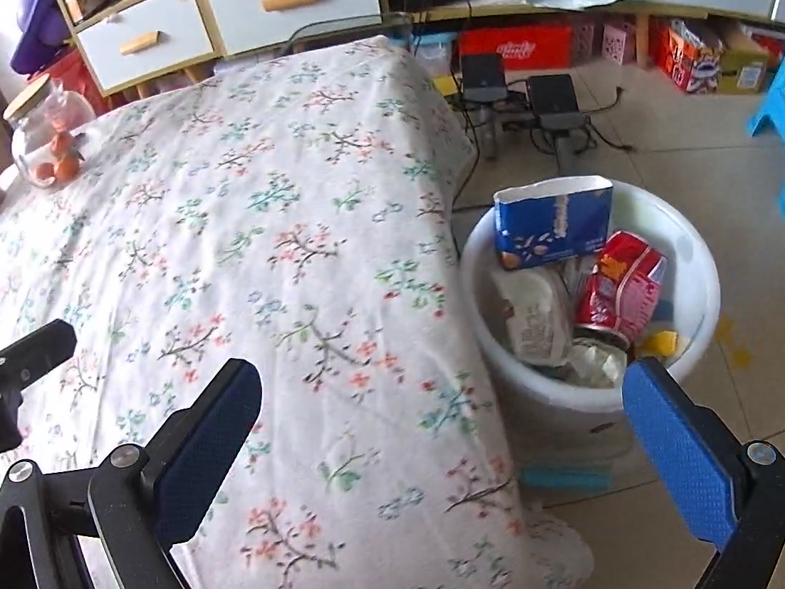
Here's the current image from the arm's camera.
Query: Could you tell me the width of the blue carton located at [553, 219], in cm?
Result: approximately 6.5 cm
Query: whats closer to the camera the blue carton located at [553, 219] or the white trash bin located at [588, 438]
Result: the blue carton
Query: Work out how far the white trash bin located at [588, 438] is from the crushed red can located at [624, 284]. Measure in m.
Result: approximately 0.164 m
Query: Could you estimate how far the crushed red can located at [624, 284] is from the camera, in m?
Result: approximately 0.319 m
